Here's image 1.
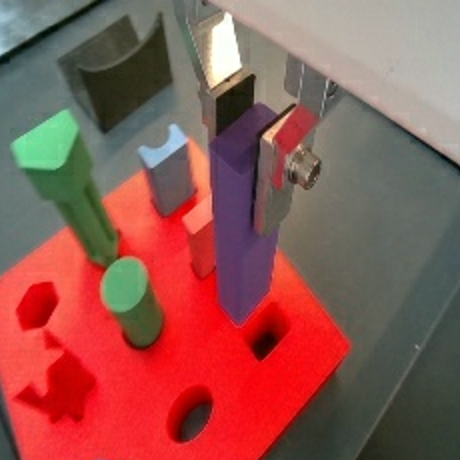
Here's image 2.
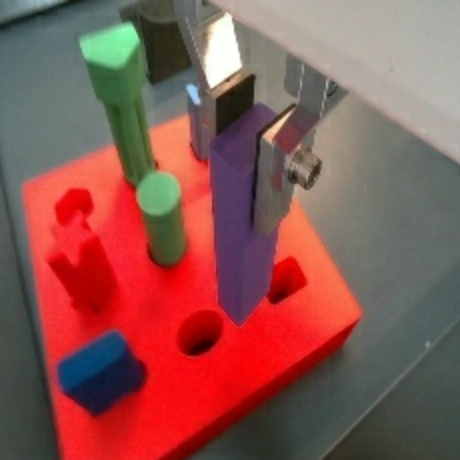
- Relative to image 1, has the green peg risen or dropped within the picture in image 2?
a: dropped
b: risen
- b
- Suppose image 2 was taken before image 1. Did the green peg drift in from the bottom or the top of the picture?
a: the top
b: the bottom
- a
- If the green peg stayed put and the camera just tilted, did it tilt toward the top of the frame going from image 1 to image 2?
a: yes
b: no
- b
